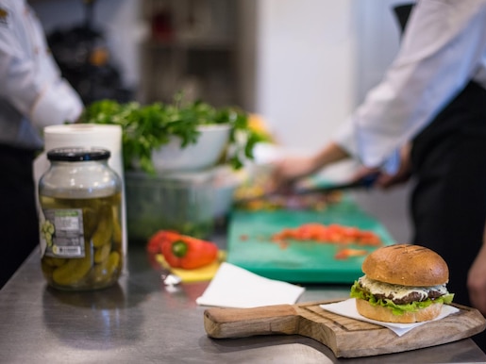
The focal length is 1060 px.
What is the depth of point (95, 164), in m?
1.63
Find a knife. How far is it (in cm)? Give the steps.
Location: (319, 189)
Opposite edges: (234, 202), (376, 179)
Span in pixels = √((376 - 234)² + (202 - 179)²) = 144 px
Actual span ≈ 33.2 cm
Distance from the camera = focal length × actual span / span in pixels = 1060 × 33.2 / 144 = 244.4 cm
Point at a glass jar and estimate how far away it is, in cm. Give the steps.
Location: (80, 220)
Opposite edges: (78, 148), (82, 288)
Span in pixels = √((82 - 78)² + (288 - 148)²) = 140 px
Actual span ≈ 21.1 cm
Distance from the camera = focal length × actual span / span in pixels = 1060 × 21.1 / 140 = 159.8 cm
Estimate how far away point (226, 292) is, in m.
1.63
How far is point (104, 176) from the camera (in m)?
1.63
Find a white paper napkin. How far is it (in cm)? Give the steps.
Location: (394, 327)
Opposite edges: (320, 306), (459, 310)
Span in pixels = √((459 - 320)² + (310 - 306)²) = 139 px
Actual span ≈ 19.3 cm
Distance from the camera = focal length × actual span / span in pixels = 1060 × 19.3 / 139 = 147.2 cm
